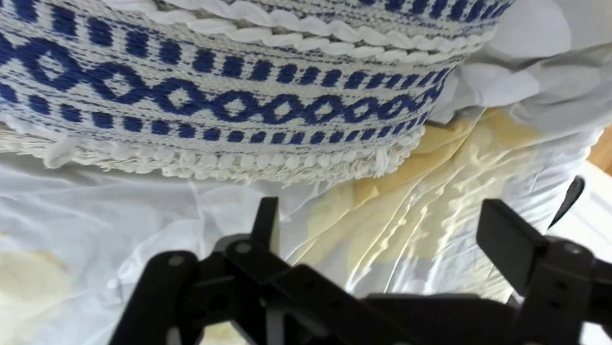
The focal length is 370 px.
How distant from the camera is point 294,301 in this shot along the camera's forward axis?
0.282ft

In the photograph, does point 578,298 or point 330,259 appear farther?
point 330,259

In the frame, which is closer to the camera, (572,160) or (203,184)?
(203,184)

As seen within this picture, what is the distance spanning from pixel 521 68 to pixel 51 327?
80.5cm

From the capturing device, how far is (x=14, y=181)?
44.8 cm

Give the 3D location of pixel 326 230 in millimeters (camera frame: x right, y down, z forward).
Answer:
(34, 99, 638)

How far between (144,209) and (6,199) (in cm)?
15.6

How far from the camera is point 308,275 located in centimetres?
9.4

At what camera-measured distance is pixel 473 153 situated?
1.982 feet

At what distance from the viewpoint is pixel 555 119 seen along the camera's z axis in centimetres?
59.2

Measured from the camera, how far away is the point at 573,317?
0.264 ft

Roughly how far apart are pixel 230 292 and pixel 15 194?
1.572 ft

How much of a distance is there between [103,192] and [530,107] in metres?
0.63

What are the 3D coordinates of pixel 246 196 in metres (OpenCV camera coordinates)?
(-0.087, 0.035, 0.551)

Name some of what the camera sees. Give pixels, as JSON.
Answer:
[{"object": "pillow", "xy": [224, 97]}]

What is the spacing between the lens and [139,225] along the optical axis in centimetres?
53.4

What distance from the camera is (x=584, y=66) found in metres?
0.53

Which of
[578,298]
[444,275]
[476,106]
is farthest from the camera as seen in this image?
[444,275]
